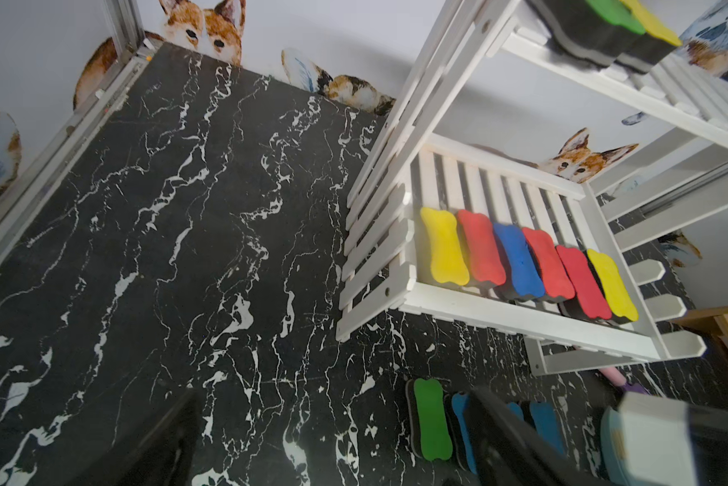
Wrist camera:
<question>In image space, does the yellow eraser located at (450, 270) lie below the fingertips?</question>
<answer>No.</answer>
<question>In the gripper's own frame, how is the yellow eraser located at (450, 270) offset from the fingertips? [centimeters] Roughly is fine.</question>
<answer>Go 10 centimeters right, 3 centimeters down and 14 centimeters forward.</answer>
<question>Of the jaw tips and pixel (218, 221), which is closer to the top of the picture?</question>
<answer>Pixel (218, 221) is nearer the top of the picture than the jaw tips.</answer>
